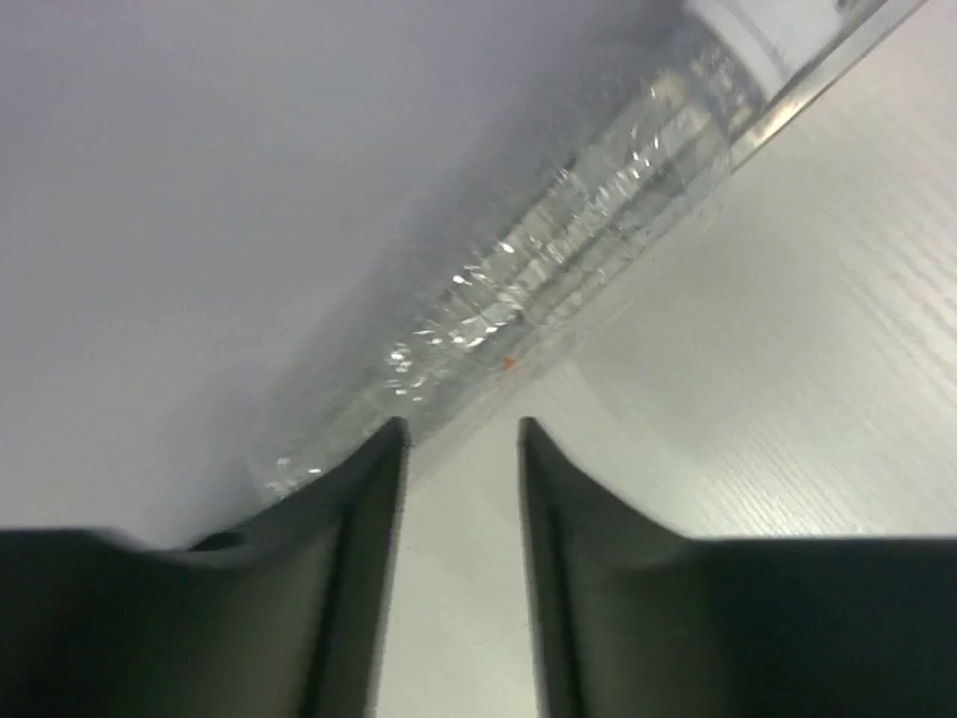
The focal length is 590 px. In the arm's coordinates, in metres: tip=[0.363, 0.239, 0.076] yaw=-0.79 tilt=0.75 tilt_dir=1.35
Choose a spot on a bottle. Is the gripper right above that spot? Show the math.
Bottle: pixel (673, 103)
Spot straight below the gripper: (548, 393)
Gap right in the image ~ 0.038 m
Gap up in the image ~ 0.091 m
Image right, in the arm's axes = (cos(yaw), sin(yaw)) = (cos(-0.79), sin(-0.79)) = (0.704, -0.710)
Image up, in the arm's axes = (-sin(yaw), cos(yaw)) = (0.710, 0.704)
Move = gap right * image right + gap up * image up = 0.038 * (0.704, -0.710) + 0.091 * (0.710, 0.704) = (0.091, 0.037) m
Target = tip + move = (0.363, 0.239) + (0.091, 0.037) = (0.454, 0.276) m
Distance to move = sqrt(0.091**2 + 0.037**2) = 0.098 m
Lined up (within 0.02 m)? 0.098 >= 0.02, so no
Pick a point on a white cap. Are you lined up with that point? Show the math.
White cap: pixel (775, 36)
Spot straight below the gripper: (548, 393)
Gap right in the image ~ 0.062 m
Gap up in the image ~ 0.108 m
Image right, in the arm's axes = (cos(yaw), sin(yaw)) = (cos(-0.79), sin(-0.79)) = (0.704, -0.710)
Image up, in the arm's axes = (-sin(yaw), cos(yaw)) = (0.710, 0.704)
Move = gap right * image right + gap up * image up = 0.062 * (0.704, -0.710) + 0.108 * (0.710, 0.704) = (0.120, 0.032) m
Target = tip + move = (0.363, 0.239) + (0.120, 0.032) = (0.483, 0.271) m
Distance to move = sqrt(0.120**2 + 0.032**2) = 0.124 m
Lined up (within 0.02 m)? 0.124 >= 0.02, so no
